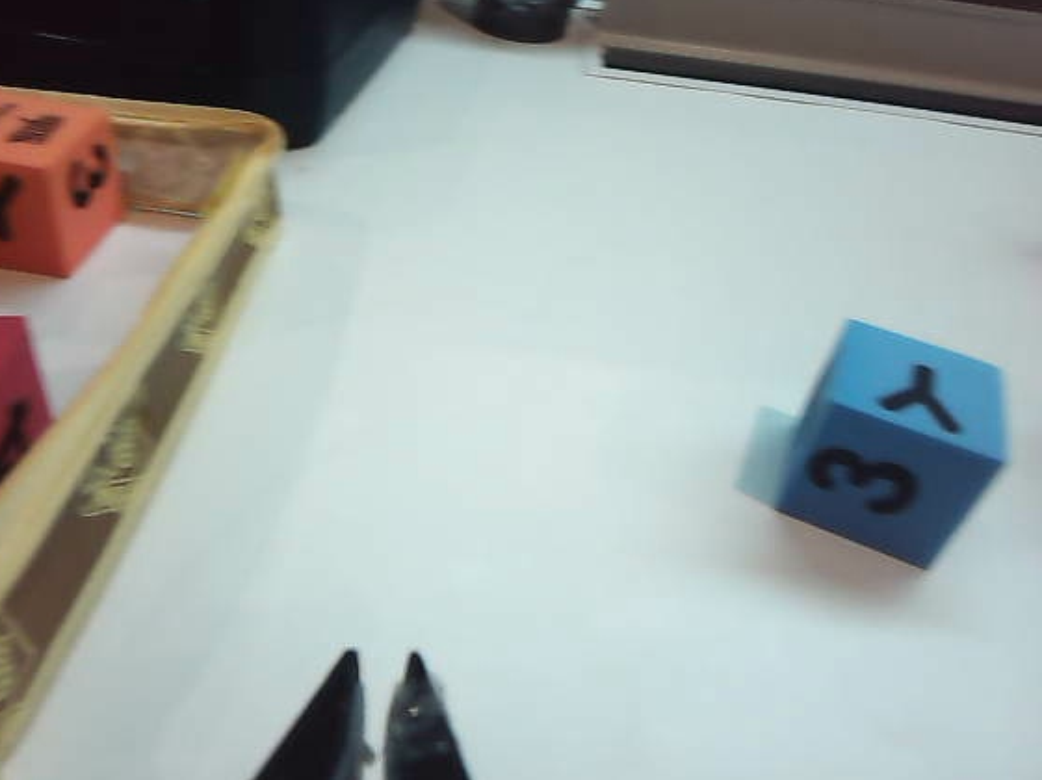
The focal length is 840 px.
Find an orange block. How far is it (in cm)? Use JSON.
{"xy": [41, 155], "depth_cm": 31.6}
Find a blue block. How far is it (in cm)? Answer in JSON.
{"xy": [899, 439], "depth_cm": 25.0}
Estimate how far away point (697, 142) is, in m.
0.524
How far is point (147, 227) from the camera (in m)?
0.376
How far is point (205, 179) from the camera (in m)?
0.374
